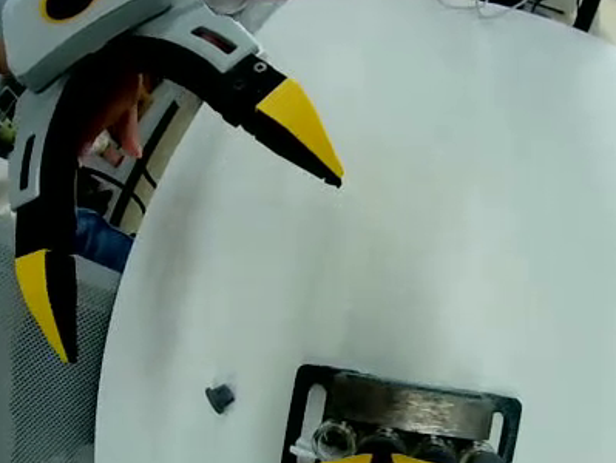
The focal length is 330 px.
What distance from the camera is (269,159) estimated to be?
0.27m

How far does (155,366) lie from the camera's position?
0.710ft

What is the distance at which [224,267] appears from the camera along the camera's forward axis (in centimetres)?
23.5

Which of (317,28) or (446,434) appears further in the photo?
(317,28)

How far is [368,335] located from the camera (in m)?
0.19

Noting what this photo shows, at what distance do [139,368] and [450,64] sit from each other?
0.39 m

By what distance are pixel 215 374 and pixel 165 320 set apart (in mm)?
62

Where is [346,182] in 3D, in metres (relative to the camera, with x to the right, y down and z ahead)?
(0.028, -0.036, 0.241)

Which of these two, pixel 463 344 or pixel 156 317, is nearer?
pixel 463 344

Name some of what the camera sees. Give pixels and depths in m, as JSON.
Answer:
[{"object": "vials", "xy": [328, 443], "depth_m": 0.121}, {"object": "vise", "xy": [403, 406], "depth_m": 0.121}]

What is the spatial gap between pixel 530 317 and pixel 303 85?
0.28m

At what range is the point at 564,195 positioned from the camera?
0.642 ft

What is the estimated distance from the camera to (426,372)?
16.9cm

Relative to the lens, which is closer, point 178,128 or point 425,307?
point 425,307

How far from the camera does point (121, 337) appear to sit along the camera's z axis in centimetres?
23.6

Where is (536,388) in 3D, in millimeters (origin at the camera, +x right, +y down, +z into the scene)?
(137, 91, 145)

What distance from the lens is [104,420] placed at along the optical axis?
0.688ft

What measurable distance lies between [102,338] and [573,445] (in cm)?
39.6
